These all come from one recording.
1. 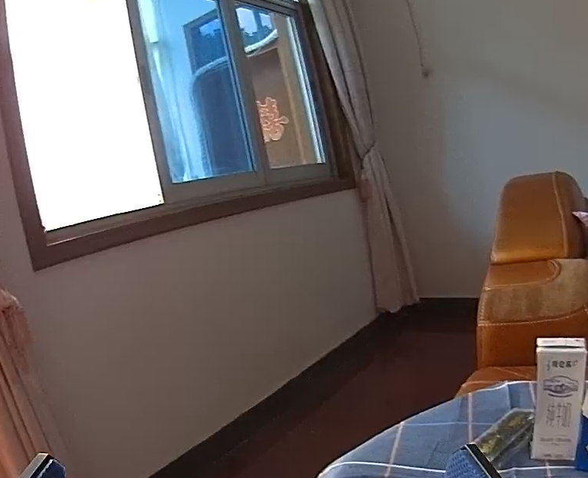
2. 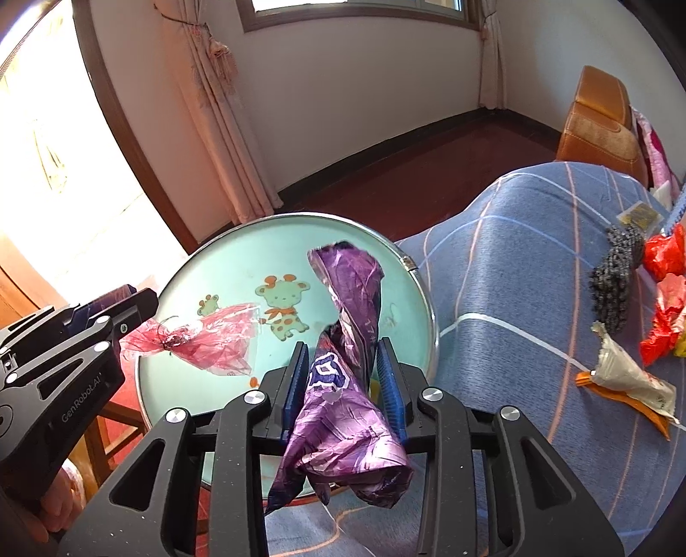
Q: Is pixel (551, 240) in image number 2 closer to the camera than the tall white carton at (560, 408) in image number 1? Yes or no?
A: Yes
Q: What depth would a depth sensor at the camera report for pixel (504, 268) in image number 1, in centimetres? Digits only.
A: 135
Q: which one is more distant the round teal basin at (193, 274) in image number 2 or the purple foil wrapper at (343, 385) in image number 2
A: round teal basin
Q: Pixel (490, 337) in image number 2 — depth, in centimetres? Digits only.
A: 12
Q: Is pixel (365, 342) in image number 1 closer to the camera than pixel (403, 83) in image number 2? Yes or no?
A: No
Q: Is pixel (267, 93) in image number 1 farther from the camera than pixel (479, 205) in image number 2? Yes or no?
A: Yes
